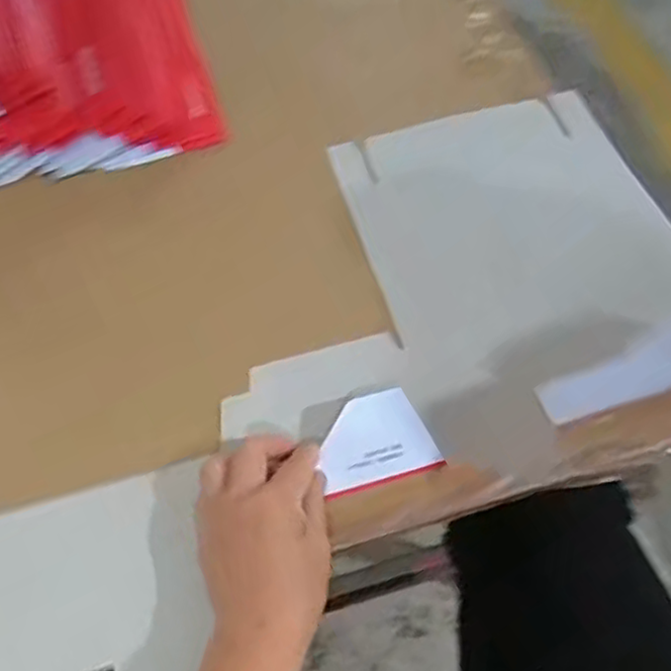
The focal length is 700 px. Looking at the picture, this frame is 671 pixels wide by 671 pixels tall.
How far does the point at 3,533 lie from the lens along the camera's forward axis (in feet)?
1.54

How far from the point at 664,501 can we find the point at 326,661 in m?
0.58

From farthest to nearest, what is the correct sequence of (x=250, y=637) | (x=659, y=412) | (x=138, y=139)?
(x=138, y=139), (x=659, y=412), (x=250, y=637)

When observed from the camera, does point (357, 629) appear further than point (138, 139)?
Yes

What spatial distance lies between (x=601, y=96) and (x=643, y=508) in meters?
0.91

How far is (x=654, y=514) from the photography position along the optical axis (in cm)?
110.3

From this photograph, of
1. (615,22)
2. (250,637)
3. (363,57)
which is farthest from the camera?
(615,22)

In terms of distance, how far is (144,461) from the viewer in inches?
20.56

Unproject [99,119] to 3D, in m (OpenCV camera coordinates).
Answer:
(-0.193, -0.177, 0.573)

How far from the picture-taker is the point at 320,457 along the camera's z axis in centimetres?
45.6

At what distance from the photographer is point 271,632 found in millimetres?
360

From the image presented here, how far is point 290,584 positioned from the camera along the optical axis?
374 millimetres

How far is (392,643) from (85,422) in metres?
0.72

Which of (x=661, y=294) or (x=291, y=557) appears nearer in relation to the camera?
(x=291, y=557)

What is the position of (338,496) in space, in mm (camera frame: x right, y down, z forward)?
(2, 106, 460)

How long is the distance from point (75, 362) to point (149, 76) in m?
0.26

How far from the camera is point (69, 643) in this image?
46.0 cm

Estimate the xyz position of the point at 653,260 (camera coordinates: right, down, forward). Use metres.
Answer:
(0.245, -0.058, 0.539)

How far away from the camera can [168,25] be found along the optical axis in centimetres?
64.0

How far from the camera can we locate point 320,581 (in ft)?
1.26

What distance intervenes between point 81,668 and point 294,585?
186 mm

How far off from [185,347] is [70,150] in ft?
0.62
